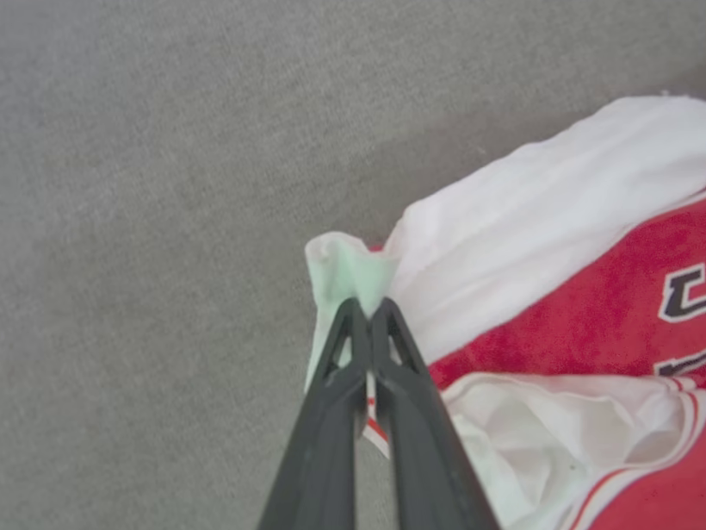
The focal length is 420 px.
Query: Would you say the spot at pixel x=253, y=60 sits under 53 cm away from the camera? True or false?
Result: True.
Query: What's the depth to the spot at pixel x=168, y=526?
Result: 21.9 cm.
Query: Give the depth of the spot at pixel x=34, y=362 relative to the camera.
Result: 22.5 cm.
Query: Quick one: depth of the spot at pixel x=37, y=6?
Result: 23.3 cm.
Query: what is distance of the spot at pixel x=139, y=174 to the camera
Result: 22.4 cm.
